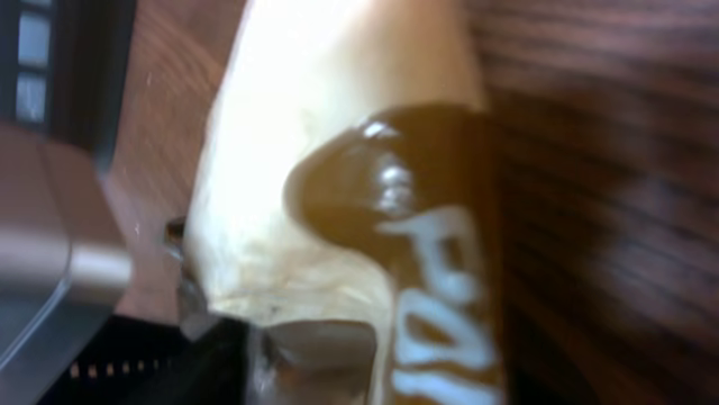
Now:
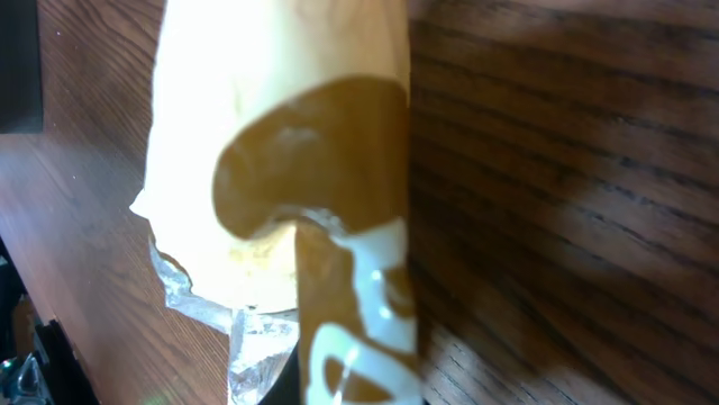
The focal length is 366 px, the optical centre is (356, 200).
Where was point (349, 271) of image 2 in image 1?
moved
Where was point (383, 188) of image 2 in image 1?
moved
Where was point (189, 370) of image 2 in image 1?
out of view
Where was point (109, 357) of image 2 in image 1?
out of view
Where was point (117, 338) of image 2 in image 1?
out of view
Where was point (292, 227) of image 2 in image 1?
moved
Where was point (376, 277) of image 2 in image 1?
moved
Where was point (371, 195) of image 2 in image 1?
moved
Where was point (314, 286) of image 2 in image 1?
moved
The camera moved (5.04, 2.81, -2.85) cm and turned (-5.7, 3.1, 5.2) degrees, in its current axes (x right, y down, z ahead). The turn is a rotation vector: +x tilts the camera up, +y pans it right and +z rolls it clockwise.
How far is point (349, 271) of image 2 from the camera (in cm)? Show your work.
Match in image 1: it moved, so can't triangulate
Estimated depth ~ 7.4 cm
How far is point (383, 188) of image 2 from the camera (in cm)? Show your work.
Match in image 1: it moved, so can't triangulate
Estimated depth ~ 7.4 cm
